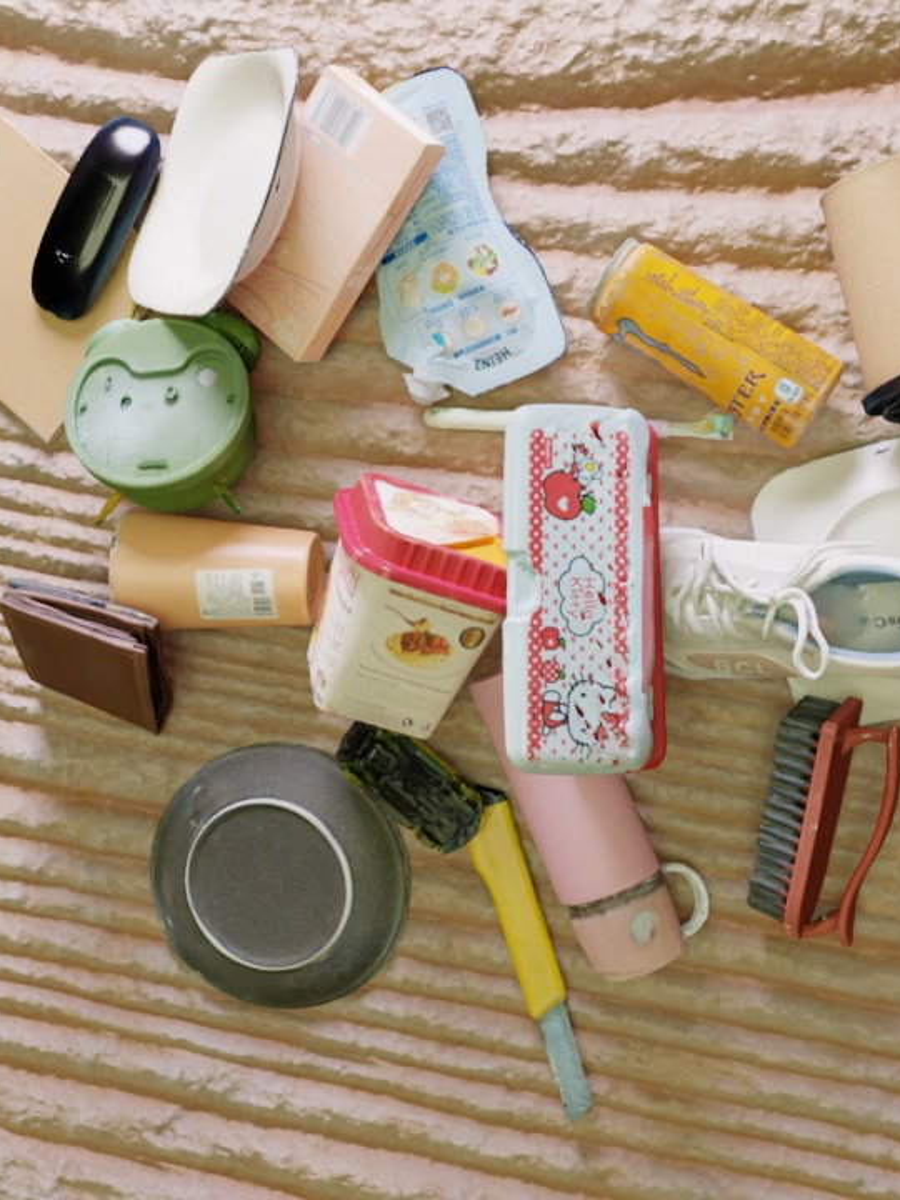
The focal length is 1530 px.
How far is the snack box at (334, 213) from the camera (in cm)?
92.8
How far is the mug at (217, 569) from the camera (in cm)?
96.4
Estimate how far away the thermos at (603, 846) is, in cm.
92.6
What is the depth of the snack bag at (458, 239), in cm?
93.1
